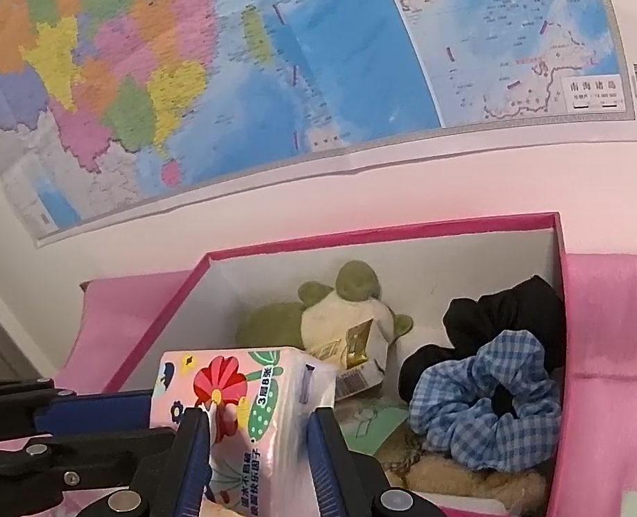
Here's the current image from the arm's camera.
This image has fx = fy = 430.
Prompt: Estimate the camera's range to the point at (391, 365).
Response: 30.0 centimeters or so.

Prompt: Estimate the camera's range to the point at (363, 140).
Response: 30.1 centimeters or so.

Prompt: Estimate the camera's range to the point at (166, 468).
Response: 8.0 centimeters or so.

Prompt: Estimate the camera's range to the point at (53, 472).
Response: 9.4 centimeters or so.

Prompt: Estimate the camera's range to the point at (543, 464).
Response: 15.7 centimeters or so.

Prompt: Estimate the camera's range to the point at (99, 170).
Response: 46.8 centimeters or so.

